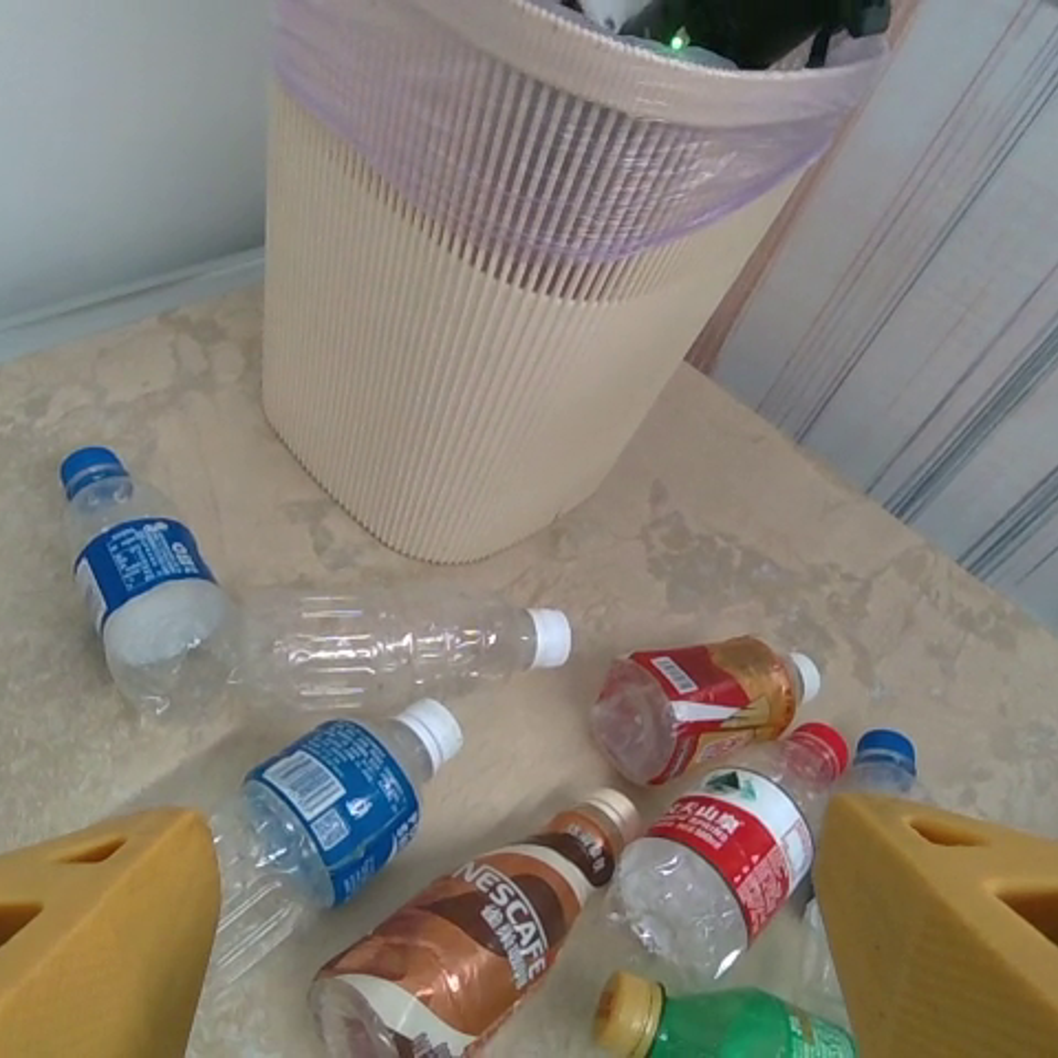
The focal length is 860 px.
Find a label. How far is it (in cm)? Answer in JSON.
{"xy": [338, 776], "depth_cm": 33.6}
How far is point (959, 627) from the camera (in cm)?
60.6
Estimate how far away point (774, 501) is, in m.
0.64
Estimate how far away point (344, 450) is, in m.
0.48
